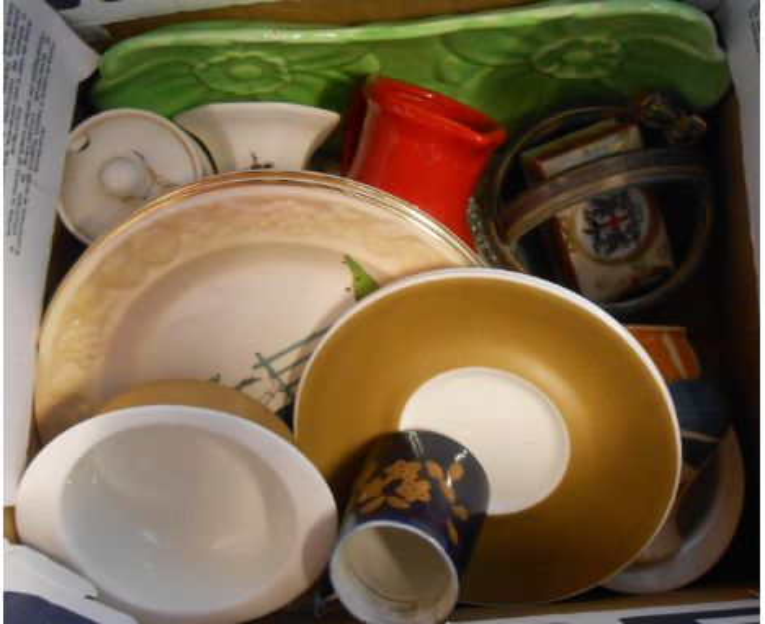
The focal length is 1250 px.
What's the white ceramic knob's width?

Something like 2.6cm.

From this photo, how wide is the red ceramic jug?

Close to 7.0cm.

What's the span of the small white lid along its longest direction?

That's around 7.2cm.

